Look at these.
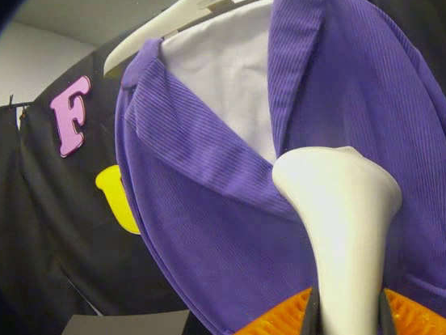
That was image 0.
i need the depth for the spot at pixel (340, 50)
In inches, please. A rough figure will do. 8
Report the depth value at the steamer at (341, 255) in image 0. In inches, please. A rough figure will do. 5
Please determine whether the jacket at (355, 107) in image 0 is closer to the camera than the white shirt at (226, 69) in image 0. Yes.
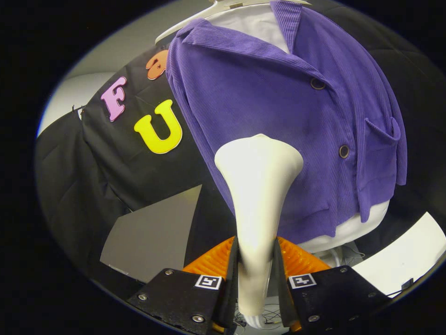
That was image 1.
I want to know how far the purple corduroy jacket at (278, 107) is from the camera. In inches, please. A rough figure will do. 7
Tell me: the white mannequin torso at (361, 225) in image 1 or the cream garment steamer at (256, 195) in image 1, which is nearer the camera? cream garment steamer
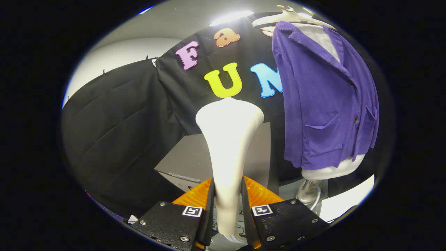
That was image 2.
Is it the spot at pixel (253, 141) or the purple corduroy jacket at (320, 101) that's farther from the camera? spot at pixel (253, 141)
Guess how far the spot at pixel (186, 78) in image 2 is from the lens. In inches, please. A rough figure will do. 36
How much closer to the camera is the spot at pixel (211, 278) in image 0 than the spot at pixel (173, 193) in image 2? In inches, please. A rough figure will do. 28
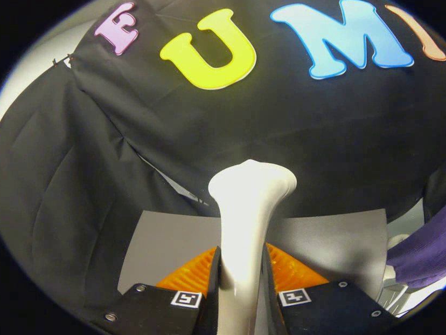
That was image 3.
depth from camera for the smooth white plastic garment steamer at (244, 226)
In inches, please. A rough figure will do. 5
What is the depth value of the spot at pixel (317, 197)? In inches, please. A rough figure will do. 27
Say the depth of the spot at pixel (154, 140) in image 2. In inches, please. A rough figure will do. 36
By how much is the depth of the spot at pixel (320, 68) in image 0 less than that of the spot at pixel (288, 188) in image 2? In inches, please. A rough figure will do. 27
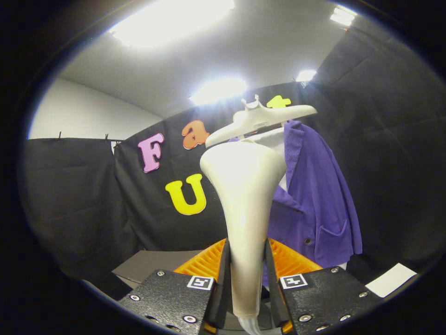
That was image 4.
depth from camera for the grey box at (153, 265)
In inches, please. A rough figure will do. 18
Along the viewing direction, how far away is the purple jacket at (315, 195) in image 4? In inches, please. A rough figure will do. 13
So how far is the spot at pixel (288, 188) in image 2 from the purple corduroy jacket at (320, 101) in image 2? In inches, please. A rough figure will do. 42
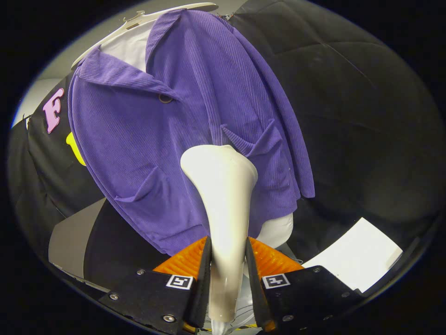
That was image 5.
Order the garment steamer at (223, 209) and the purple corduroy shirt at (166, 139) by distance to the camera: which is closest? garment steamer
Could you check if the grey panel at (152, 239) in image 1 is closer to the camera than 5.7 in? No.
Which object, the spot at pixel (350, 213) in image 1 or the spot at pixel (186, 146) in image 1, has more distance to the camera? spot at pixel (186, 146) in image 1
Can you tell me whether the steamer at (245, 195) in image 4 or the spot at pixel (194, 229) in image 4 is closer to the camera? steamer at (245, 195) in image 4
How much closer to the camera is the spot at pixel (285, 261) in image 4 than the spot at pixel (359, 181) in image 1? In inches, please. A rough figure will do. 4
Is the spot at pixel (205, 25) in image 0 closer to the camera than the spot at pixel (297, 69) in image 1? No.
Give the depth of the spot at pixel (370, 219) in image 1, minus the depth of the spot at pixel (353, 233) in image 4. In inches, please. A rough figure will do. -3
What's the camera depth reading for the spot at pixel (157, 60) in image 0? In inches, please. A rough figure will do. 10
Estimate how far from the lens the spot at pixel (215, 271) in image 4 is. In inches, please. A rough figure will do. 3
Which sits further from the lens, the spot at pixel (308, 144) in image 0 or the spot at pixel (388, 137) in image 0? spot at pixel (308, 144) in image 0
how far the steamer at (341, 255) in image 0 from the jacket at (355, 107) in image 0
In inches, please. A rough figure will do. 6
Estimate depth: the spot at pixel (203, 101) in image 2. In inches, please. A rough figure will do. 39
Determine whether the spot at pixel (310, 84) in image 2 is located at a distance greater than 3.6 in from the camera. Yes.
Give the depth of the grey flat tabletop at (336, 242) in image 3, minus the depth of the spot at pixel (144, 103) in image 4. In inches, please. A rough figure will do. -91
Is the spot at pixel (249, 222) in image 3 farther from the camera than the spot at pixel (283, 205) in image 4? No.
